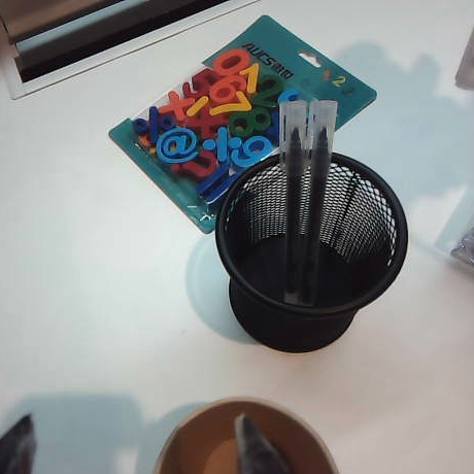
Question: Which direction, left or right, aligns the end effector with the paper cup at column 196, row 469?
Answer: right

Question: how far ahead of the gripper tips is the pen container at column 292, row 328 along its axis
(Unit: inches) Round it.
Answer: 6 in

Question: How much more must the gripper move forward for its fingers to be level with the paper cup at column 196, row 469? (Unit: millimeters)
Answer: 100 mm

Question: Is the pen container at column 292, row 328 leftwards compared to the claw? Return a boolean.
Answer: false

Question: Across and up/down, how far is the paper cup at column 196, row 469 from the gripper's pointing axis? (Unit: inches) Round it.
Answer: 1 in to the right; 6 in down

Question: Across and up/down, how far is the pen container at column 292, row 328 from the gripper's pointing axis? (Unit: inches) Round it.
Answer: 3 in to the right; 4 in down

